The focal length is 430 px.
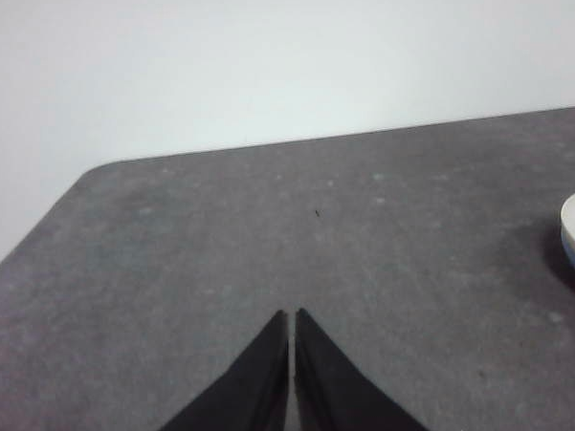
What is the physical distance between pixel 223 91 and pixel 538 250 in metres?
0.494

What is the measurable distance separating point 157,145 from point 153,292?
390 mm

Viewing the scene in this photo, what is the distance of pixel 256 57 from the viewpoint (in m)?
0.663

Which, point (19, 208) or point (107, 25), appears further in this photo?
point (19, 208)

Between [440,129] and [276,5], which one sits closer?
[276,5]

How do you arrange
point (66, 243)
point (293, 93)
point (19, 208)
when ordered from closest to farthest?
point (66, 243) → point (293, 93) → point (19, 208)

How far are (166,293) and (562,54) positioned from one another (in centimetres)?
70.3

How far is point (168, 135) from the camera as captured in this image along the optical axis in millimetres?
712

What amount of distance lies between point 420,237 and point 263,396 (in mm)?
371

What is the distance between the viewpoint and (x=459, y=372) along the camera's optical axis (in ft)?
0.908

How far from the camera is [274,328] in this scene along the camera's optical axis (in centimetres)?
10.9

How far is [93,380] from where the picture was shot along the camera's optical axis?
11.87 inches

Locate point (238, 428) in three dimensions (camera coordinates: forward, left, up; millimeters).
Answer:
(70, 8, -34)

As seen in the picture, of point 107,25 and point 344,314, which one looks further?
point 107,25

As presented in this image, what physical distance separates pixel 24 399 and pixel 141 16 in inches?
20.89

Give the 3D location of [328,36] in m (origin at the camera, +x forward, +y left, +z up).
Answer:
(0.654, -0.062, 0.268)

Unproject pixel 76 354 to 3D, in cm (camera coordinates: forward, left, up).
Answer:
(32.7, 15.8, -10.4)

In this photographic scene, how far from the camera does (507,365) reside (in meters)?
0.278

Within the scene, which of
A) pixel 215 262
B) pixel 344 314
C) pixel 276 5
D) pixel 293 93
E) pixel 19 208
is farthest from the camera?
pixel 19 208

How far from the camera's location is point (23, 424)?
274mm

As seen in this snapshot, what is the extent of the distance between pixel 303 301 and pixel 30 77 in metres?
0.570

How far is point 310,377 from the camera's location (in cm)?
8.7

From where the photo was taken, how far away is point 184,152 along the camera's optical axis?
0.730 m
